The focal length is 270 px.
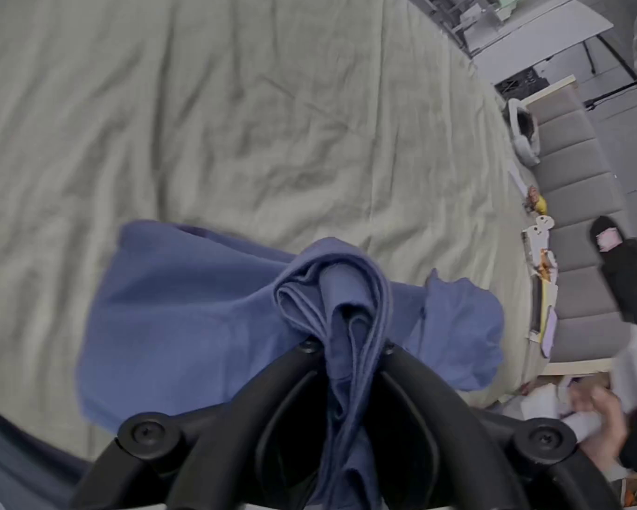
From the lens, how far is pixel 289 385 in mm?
76

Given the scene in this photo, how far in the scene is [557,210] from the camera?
26.78 inches

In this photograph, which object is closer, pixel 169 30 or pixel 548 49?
pixel 169 30

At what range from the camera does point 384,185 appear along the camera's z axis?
0.283m

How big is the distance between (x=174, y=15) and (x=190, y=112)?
5.12 inches

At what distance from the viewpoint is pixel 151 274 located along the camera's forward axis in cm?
14.5

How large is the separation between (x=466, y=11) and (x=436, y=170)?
16.938 ft

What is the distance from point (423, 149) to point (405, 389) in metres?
0.363

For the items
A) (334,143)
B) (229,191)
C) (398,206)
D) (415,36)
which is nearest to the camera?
(229,191)

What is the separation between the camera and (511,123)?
0.707 m

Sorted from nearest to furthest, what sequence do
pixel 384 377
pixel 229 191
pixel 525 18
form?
pixel 384 377 → pixel 229 191 → pixel 525 18

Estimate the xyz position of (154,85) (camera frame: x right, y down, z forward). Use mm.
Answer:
(-138, -128, 158)

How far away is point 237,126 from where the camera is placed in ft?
0.647

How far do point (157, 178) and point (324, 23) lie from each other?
32.5cm

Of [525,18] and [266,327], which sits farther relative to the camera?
[525,18]

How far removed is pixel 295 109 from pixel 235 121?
67mm

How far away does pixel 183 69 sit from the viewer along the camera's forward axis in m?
0.173

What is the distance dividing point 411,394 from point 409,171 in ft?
0.993

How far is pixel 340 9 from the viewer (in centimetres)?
31.0

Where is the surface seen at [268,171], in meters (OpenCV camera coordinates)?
(-0.042, -0.067, 0.209)

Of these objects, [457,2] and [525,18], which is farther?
[457,2]

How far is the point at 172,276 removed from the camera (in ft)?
0.499

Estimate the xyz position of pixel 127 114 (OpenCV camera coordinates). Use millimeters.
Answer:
(-148, -97, 147)
